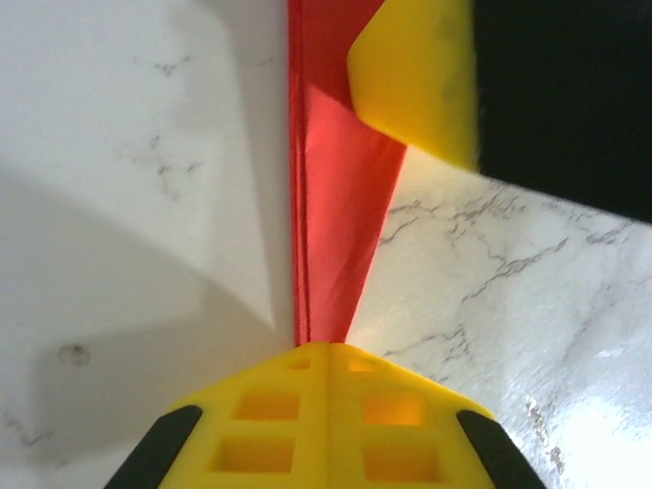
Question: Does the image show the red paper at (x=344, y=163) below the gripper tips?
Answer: no

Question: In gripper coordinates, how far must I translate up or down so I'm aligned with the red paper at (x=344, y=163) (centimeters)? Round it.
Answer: 4 up

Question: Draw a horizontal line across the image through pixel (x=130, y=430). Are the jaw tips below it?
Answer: no

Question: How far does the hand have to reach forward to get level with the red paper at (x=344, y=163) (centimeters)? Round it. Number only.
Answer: 2

